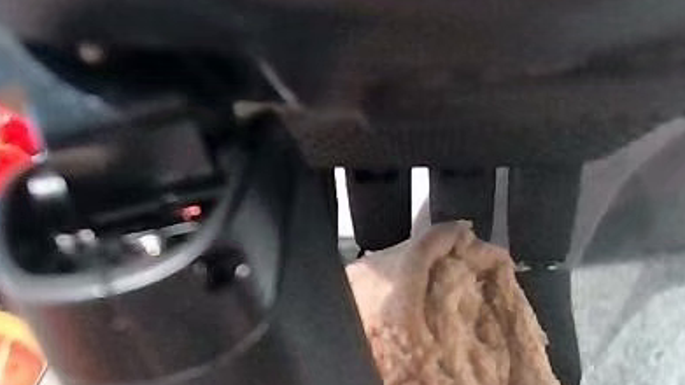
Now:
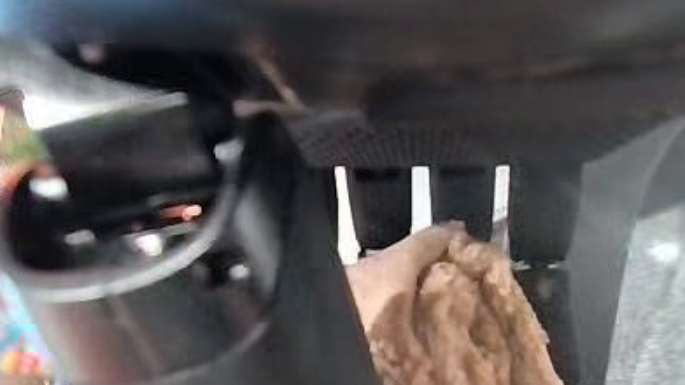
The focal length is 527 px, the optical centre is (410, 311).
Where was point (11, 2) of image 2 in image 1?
moved
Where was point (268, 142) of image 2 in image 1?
on the gripper
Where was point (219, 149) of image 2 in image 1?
moved
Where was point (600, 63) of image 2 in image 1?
on the gripper
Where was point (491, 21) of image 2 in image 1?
on the gripper
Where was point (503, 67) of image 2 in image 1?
on the gripper
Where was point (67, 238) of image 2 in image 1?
on the gripper
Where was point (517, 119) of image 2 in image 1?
on the gripper
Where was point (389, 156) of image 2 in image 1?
on the gripper
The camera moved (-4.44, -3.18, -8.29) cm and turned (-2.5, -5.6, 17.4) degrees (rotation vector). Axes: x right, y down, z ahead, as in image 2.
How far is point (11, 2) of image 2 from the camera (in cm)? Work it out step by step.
Same point in image 1: it moved, so can't triangulate
Depth by eye ≈ 4.6 cm
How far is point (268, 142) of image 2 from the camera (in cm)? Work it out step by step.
Same point in image 1: it moves with the camera, so can't triangulate
Depth by eye ≈ 6.5 cm
